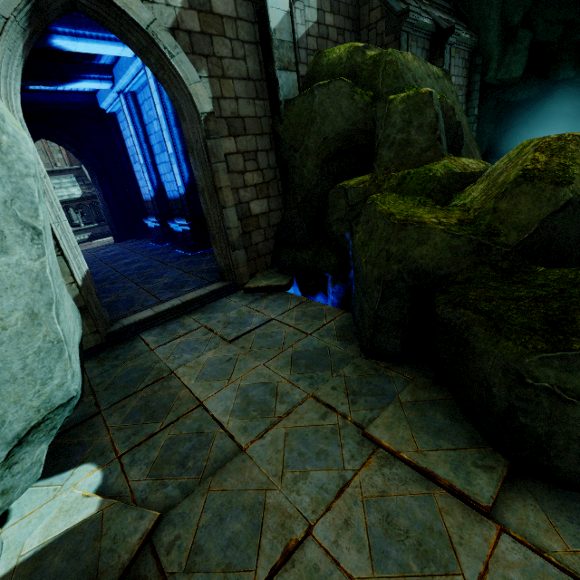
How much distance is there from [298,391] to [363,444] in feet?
3.13

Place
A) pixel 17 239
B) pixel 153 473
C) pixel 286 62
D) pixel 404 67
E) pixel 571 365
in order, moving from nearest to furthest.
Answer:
pixel 571 365 < pixel 17 239 < pixel 153 473 < pixel 404 67 < pixel 286 62

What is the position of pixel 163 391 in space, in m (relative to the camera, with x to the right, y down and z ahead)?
(-1.65, 1.33, 3.78)

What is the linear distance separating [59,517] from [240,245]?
511cm

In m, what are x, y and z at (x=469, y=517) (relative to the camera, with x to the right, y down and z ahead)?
(1.27, 1.61, 2.05)

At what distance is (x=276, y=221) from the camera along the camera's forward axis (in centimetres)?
720

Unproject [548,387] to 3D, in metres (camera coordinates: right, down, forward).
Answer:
(1.79, 0.67, 2.01)

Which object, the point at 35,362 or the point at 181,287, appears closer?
the point at 35,362

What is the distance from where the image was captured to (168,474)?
8.89ft

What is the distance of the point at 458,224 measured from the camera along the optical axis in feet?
10.5

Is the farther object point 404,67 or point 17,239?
point 404,67

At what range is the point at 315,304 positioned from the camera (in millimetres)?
5465

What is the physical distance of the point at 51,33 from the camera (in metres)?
6.76

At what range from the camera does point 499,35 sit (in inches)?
486

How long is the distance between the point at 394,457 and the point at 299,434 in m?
0.89

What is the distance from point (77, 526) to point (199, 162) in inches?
220

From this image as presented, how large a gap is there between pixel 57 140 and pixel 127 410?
14.2m

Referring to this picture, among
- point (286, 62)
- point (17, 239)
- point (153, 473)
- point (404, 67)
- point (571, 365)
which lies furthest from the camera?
point (286, 62)

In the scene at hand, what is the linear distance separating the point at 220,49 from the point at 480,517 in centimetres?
753

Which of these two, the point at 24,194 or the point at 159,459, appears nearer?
the point at 24,194

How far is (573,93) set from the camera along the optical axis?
15.6 m

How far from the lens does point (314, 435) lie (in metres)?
2.85

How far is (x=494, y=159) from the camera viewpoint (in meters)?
19.3
